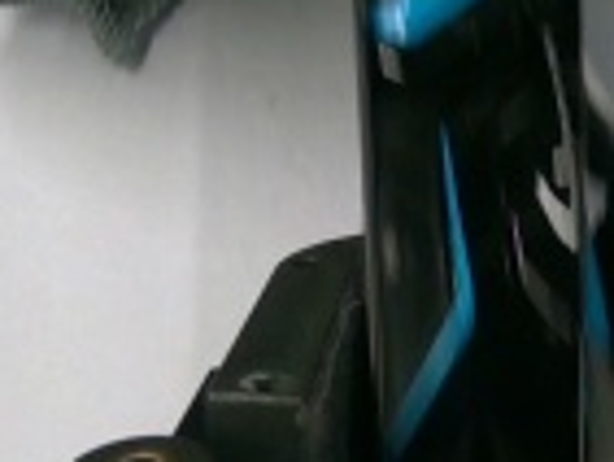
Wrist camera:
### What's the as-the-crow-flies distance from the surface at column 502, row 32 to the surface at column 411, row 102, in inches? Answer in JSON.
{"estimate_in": 0.4}

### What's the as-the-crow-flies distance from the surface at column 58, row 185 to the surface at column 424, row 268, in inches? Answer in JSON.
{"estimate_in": 4.3}

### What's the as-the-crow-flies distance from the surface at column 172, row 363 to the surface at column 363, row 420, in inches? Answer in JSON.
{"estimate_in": 3.2}

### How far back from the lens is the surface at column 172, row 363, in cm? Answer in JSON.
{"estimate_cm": 16.0}

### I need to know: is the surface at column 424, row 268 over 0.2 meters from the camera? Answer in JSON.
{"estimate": false}

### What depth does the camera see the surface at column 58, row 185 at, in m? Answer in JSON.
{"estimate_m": 0.176}

